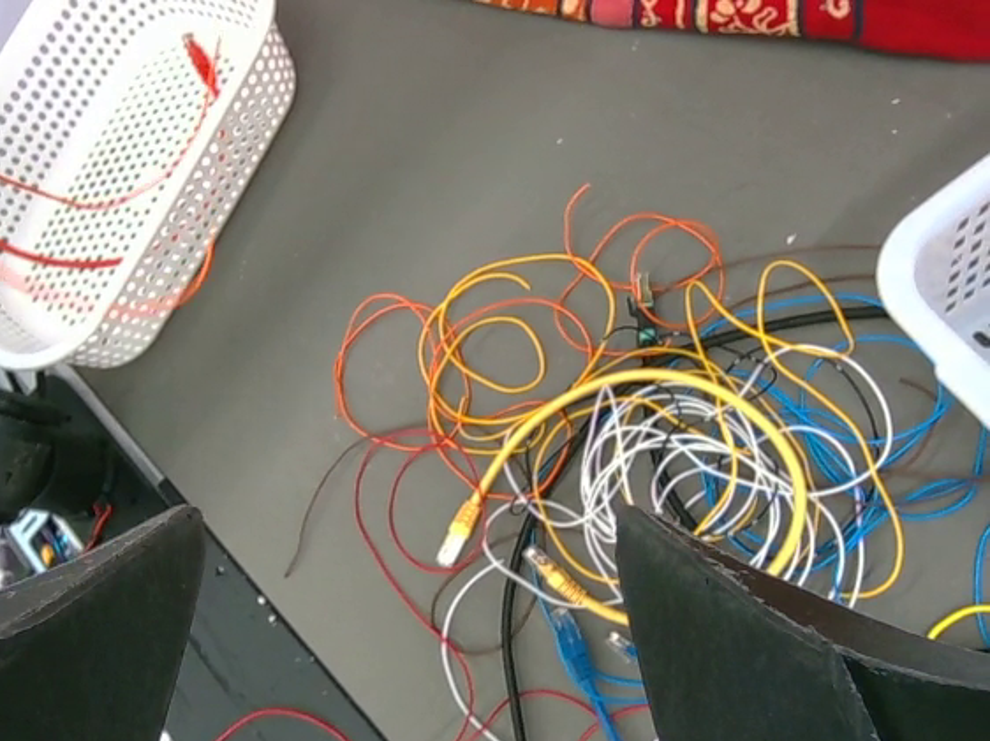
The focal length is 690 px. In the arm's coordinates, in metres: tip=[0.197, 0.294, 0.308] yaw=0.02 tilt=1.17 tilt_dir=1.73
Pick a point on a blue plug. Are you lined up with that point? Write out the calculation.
Blue plug: pixel (568, 634)
Going straight down, the gripper lands at: (555, 588)
Gap right in the image ≈ 0.005 m
Gap up in the image ≈ -0.026 m
Image right, in the arm's axes = (cos(yaw), sin(yaw)) = (cos(0.02), sin(0.02)) = (1.000, 0.020)
Image up, in the arm's axes = (-sin(yaw), cos(yaw)) = (-0.020, 1.000)
Move = gap right * image right + gap up * image up = 0.005 * (1.000, 0.020) + (-0.026) * (-0.020, 1.000) = (0.006, -0.026) m
Target = tip + move = (0.197, 0.294) + (0.006, -0.026) = (0.203, 0.268) m
Distance to move = sqrt(0.006^2 + (-0.026)^2) = 0.027 m
Lined up (within 0.02 m)? 0.027 >= 0.02, so no
